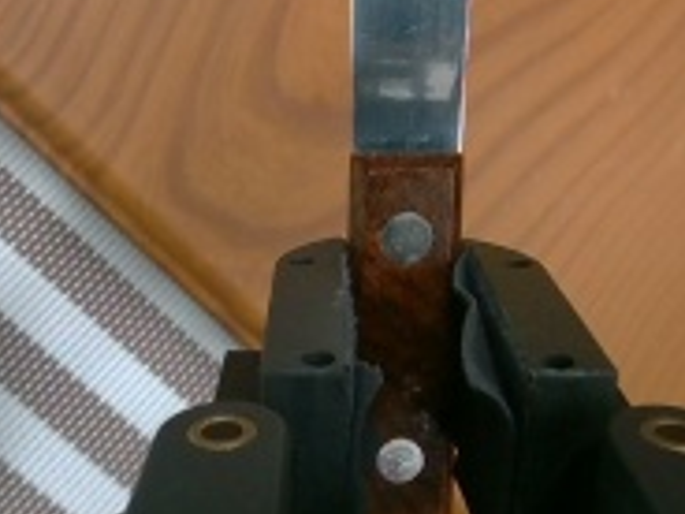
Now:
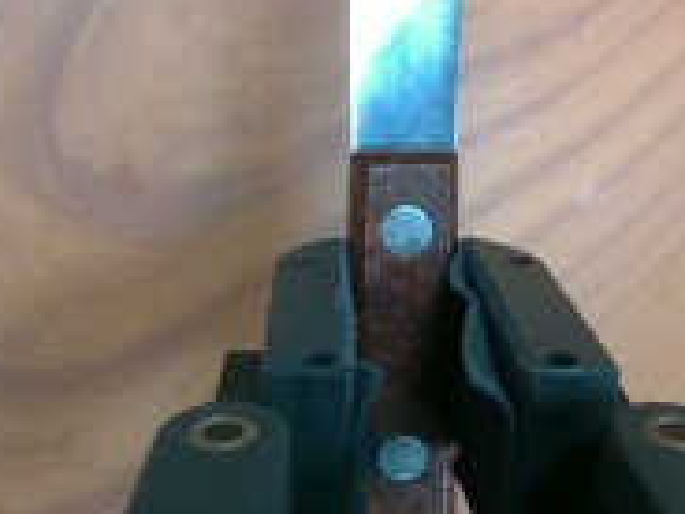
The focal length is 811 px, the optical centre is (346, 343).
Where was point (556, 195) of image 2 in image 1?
[596, 94]
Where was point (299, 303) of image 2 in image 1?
on the gripper
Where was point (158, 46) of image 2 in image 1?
[331, 22]
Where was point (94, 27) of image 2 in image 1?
[293, 14]
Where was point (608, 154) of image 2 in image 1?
[628, 63]
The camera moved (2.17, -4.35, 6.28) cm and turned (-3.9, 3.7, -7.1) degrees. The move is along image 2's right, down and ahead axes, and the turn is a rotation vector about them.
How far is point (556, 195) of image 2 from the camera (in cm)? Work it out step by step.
Same point in image 1: (596, 94)
Lens distortion: small
Corrected for the turn = (596, 94) rotated by (3.9, -3.7, 7.1) degrees = (577, 68)
Parallax in y = 68 - 195 = -127 px
Pixels from centre = 68 - 343 = -275 px
Depth = (focal length * move down - pixels from centre * move ahead) / parallax = (811 * (-4.35) - (-275) * 6.28) / (-127) = (-3527.85 - (-1727)) / (-127) = -1800.85 / (-127) = 14.2 cm
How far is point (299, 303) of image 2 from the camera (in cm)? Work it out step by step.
Same point in image 1: it moves with the camera, so can't triangulate
Estimated depth: about 9.0 cm
